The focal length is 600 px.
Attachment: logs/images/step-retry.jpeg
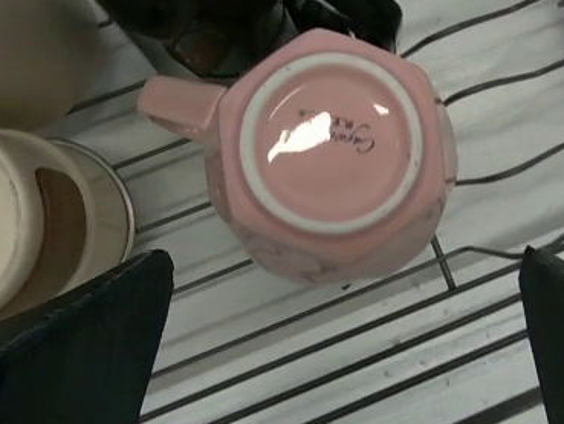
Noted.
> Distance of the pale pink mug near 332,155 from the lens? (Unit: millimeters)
156 mm or so.
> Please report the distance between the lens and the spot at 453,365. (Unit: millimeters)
Roughly 284 mm.
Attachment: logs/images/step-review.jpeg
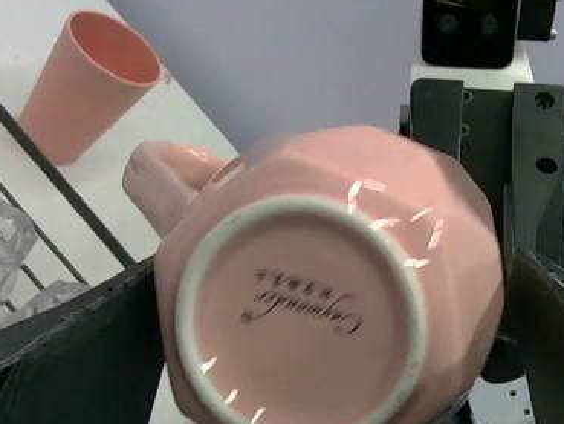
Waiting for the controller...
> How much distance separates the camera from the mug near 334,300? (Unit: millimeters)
Close to 120 mm.
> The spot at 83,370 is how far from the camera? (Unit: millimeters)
Maybe 113 mm.
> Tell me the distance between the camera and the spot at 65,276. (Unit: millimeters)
It's about 526 mm away.
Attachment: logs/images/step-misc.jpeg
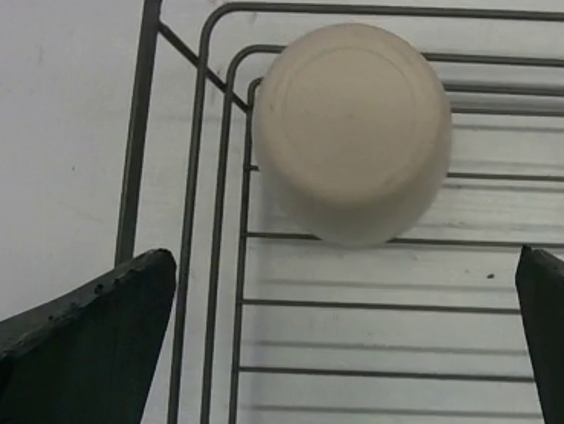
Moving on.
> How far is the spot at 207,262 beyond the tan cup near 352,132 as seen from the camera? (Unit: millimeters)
The spot at 207,262 sits 137 mm further back.
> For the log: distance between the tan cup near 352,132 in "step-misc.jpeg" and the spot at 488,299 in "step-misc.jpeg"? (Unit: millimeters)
~155 mm
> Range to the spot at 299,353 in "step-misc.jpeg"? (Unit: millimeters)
Approximately 292 mm.
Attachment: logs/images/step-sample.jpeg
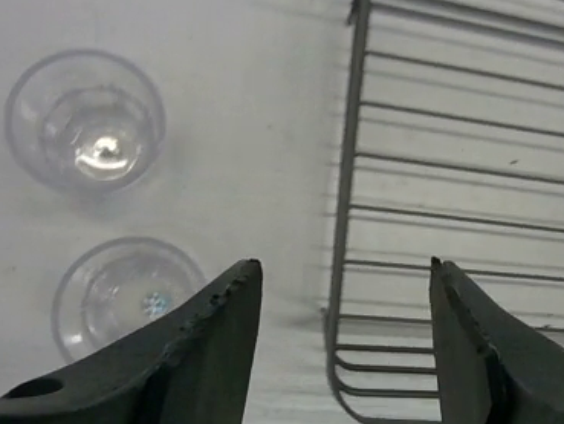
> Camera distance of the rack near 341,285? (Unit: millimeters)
It's 336 mm away.
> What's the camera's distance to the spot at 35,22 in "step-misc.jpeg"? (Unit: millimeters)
Roughly 322 mm.
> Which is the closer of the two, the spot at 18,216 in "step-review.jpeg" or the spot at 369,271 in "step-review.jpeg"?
That would be the spot at 369,271 in "step-review.jpeg".
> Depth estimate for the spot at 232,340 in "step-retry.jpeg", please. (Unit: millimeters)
The spot at 232,340 in "step-retry.jpeg" sits about 291 mm away.
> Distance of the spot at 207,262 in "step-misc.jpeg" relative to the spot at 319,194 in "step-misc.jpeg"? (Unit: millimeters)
They're about 144 mm apart.
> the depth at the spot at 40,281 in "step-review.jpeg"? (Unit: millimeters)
509 mm.
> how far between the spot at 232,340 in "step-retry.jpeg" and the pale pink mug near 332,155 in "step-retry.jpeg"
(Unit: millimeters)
I get 159 mm.
